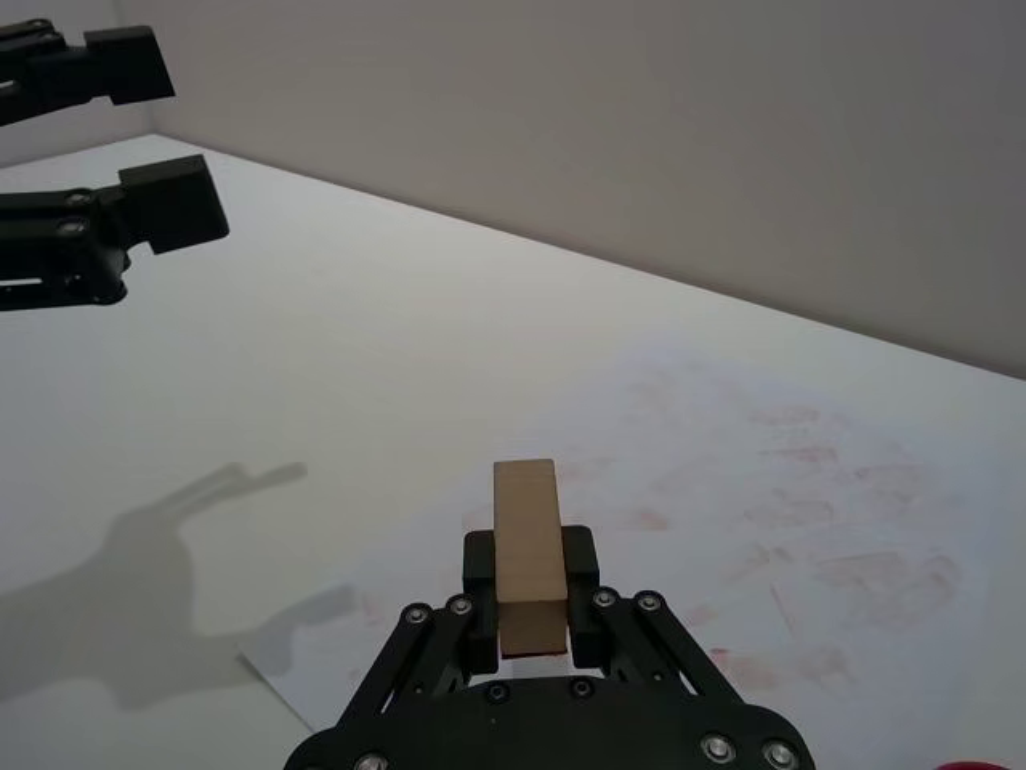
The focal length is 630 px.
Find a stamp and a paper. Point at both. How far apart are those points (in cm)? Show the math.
Stamp: pixel (529, 544), depth ≈ 16.8 cm
Paper: pixel (770, 483), depth ≈ 30.7 cm
Gap in the image plane ≈ 12.2 cm
Depth gap = 30.7 - 16.8 = 13.9 cm
Total distance = √(gap in the image plane² + depth gap²) = √(12.2² + 13.9²) = 18.5 cm
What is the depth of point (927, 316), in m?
0.39
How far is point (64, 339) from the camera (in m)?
0.40
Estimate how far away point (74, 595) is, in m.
0.25
